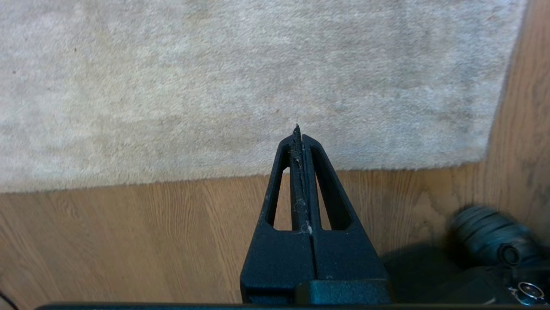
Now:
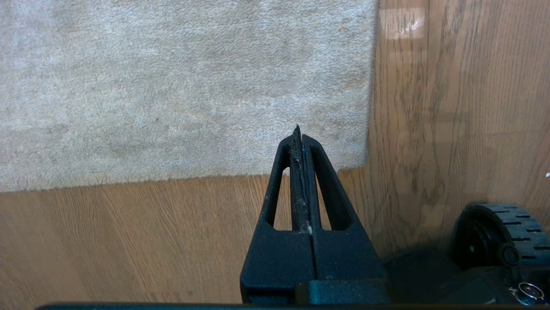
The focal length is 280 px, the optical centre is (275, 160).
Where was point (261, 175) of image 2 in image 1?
[377, 170]
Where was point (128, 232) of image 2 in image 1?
[223, 228]
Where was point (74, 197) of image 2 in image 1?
[172, 192]
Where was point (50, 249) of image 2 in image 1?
[138, 245]
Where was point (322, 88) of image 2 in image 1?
[460, 80]
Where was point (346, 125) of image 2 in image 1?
[477, 117]
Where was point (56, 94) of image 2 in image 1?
[175, 84]
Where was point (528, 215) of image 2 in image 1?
out of view
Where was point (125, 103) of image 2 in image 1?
[247, 94]
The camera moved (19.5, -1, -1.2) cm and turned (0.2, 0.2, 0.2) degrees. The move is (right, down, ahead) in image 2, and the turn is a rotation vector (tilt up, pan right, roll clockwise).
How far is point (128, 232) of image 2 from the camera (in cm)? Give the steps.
In image 1: (223, 228)
Lens distortion: small
Corrected for the turn = (223, 228) rotated by (-0.2, -0.2, -0.2) degrees = (222, 229)
Disparity in x = 222 − 128 = 94 px
Pixels from centre = 222 − 275 = -53 px
Depth = (focal length × move right − pixels from centre × move ahead) / disparity = (280 × 19.5 − (-53) × (-1.2)) / 94 = (5460 − 63.6) / 94 = 5396.4 / 94 = 57.4 cm
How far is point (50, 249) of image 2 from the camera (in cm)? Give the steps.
In image 1: (138, 245)
Lens distortion: small
Corrected for the turn = (138, 245) rotated by (-0.2, -0.2, -0.2) degrees = (137, 247)
Disparity in x = 137 − 50 = 87 px
Pixels from centre = 137 − 275 = -138 px
Depth = (focal length × move right − pixels from centre × move ahead) / disparity = (280 × 19.5 − (-138) × (-1.2)) / 87 = (5460 − 165.6) / 87 = 5294.4 / 87 = 60.9 cm
